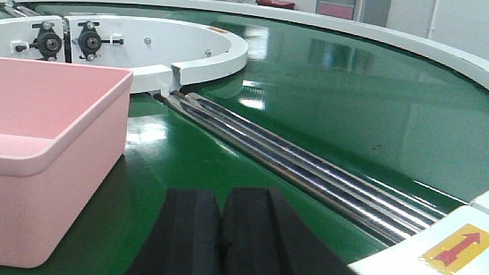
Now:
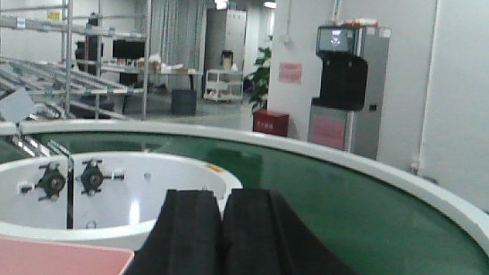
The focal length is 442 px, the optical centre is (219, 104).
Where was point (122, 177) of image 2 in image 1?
[121, 41]
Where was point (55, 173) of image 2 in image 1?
[50, 33]
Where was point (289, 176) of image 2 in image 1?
[296, 41]
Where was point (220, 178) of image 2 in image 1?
[224, 38]
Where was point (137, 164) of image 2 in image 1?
[136, 28]
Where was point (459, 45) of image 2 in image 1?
out of view
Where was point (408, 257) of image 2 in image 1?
[419, 102]
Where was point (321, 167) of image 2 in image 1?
[329, 35]
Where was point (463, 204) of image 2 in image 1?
[479, 60]
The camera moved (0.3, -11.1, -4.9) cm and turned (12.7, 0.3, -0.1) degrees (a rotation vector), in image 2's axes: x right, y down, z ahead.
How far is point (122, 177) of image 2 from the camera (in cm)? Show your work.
Same point in image 1: (121, 41)
Lens distortion: small
Without the rotation = (121, 41) rotated by (-12.7, -0.3, 0.1) degrees = (119, 139)
Disparity in y = 139 - 177 = -38 px
Pixels from centre = 139 - 104 = 35 px
Depth = (focal length * move down - pixels from centre * move ahead) / disparity = (442 * (-11.1) - 35 * (-4.9)) / (-38) = (-4906.2 - (-171.5)) / (-38) = -4734.7 / (-38) = 124.6 cm
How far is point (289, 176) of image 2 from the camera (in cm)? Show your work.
Same point in image 1: (296, 41)
Lens distortion: small
Without the rotation = (296, 41) rotated by (-12.7, -0.3, 0.1) degrees = (293, 140)
Disparity in y = 140 - 176 = -36 px
Pixels from centre = 140 - 104 = 36 px
Depth = (focal length * move down - pixels from centre * move ahead) / disparity = (442 * (-11.1) - 36 * (-4.9)) / (-36) = (-4906.2 - (-176.4)) / (-36) = -4729.8 / (-36) = 131.4 cm
